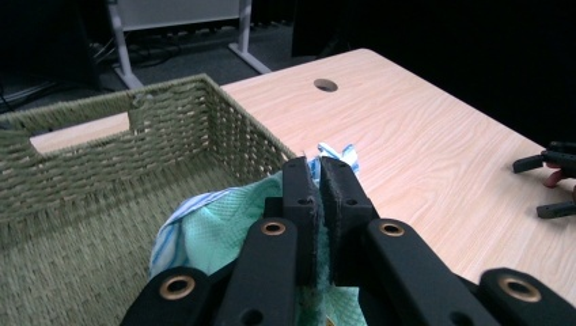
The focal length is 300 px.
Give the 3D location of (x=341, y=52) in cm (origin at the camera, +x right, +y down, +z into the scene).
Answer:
(32.6, -67.7, 179.6)

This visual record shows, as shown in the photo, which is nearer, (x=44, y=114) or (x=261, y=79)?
(x=44, y=114)

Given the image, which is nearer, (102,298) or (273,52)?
(102,298)

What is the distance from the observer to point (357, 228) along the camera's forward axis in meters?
0.079

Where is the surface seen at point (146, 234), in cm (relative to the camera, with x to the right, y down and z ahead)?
(-14.6, 7.3, 30.1)

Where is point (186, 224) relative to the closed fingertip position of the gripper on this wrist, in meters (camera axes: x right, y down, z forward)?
(-0.059, 0.023, 0.031)

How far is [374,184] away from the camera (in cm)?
41.7

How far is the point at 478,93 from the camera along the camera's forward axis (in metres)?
1.341

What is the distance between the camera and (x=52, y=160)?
10.88 inches

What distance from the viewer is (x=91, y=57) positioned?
124.4cm

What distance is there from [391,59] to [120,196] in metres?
1.642

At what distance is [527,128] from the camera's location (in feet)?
4.020

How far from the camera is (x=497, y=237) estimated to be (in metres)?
0.388

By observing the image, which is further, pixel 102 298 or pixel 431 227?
pixel 431 227

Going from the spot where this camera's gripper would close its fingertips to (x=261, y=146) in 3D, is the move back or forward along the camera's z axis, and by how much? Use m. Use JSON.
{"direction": "forward", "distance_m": 0.171}

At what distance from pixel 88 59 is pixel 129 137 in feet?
3.986

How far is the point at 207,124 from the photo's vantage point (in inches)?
14.36

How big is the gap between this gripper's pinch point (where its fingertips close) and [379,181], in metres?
0.333

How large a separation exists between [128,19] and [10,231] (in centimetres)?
156.5

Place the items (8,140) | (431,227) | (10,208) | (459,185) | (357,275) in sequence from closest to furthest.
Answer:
(357,275)
(8,140)
(10,208)
(431,227)
(459,185)

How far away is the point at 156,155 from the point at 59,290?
158 mm

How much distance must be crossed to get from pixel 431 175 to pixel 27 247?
49.9 centimetres

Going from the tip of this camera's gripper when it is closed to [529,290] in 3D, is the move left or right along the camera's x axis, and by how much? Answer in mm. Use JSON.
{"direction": "right", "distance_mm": 36}

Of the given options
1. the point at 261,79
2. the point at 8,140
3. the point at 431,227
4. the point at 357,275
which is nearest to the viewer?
the point at 357,275

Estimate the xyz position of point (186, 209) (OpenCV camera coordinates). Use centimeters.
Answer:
(-5.2, 2.4, 15.0)

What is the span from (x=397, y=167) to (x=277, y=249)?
1.385ft

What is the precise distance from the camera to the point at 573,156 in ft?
1.452
